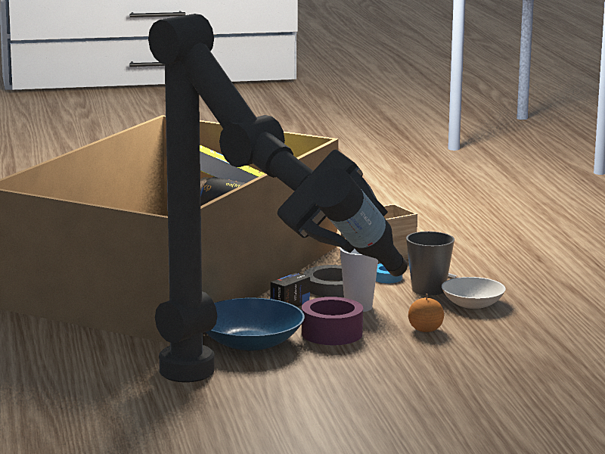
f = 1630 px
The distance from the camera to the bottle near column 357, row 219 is 2.20 meters.
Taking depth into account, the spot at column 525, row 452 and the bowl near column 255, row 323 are 0.62 meters apart.
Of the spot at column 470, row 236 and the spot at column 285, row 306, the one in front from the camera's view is the spot at column 285, row 306.
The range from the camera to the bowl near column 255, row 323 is 2.79 meters.
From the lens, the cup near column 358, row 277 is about 2.85 meters away.
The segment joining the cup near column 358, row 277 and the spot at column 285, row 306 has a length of 0.15 meters.
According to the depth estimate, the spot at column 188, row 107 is 2.45 meters from the camera.
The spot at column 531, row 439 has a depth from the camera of 2.38 meters.
